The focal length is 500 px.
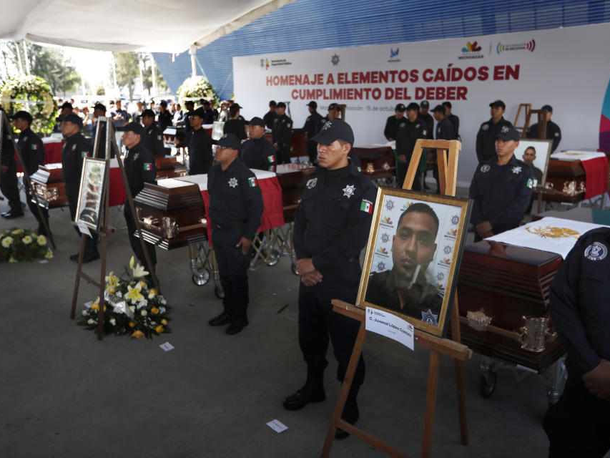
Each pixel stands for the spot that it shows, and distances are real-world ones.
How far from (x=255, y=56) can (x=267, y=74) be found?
2.13ft

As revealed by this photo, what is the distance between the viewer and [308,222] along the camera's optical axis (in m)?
2.64

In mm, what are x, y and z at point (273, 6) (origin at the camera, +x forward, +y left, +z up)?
(7659, 477, 3384)

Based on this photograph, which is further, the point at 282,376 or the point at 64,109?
the point at 64,109

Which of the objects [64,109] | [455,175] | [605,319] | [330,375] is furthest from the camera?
[64,109]

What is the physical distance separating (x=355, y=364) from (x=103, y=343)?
2.21 metres

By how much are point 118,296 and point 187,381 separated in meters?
1.10

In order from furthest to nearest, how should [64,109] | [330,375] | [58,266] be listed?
[64,109] → [58,266] → [330,375]

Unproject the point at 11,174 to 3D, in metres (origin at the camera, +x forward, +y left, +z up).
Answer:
(6.58, 3.80, 0.71)

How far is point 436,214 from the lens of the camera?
1925mm

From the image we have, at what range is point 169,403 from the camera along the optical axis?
2862 mm

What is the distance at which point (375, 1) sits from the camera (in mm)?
13148

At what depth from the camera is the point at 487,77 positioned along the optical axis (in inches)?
338

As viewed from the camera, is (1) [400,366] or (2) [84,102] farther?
(2) [84,102]

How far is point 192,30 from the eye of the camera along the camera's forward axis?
8354 mm

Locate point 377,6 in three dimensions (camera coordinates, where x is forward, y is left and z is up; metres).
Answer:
(13.26, -1.91, 5.85)

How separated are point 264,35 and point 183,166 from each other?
40.1 ft

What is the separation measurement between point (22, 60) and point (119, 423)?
11350mm

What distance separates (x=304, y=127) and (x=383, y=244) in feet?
26.9

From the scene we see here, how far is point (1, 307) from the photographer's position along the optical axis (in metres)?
4.21

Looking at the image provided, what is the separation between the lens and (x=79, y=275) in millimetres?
3909

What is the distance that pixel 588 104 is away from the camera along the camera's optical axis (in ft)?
25.1
